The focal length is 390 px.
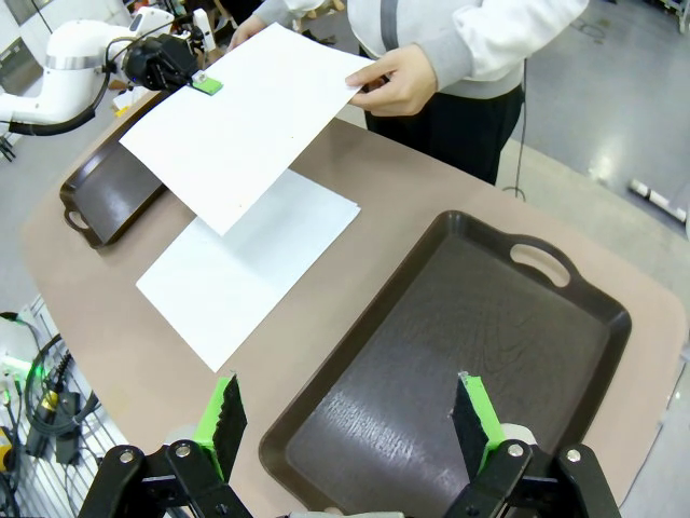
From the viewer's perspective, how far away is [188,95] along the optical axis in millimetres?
449

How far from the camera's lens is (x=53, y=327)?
696 millimetres

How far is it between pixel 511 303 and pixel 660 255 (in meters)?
1.475

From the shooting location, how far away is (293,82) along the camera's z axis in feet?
1.517

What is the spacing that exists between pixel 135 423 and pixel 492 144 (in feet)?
2.654

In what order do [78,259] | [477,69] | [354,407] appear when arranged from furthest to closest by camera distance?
[78,259], [477,69], [354,407]

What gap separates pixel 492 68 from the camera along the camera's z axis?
442 millimetres

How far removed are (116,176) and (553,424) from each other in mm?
842

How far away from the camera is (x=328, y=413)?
415mm

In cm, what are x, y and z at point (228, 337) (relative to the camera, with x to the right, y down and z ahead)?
(-15.6, 8.6, 48.1)

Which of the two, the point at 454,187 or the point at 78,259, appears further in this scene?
the point at 78,259

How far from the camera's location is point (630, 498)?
91.4 centimetres

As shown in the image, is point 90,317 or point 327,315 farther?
point 90,317

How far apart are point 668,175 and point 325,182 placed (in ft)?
6.498

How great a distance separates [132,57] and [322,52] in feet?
0.930

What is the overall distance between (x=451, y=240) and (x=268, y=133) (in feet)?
0.866

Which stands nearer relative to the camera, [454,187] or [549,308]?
[549,308]

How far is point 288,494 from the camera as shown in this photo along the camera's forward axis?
38.1 centimetres

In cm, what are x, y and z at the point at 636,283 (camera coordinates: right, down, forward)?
(39.3, 1.8, 42.7)

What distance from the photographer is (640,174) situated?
1.517 m

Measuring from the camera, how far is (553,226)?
19.01 inches

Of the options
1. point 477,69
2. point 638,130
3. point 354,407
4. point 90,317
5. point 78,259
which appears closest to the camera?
point 354,407

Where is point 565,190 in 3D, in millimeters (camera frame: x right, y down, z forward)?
(975, -359, 1536)
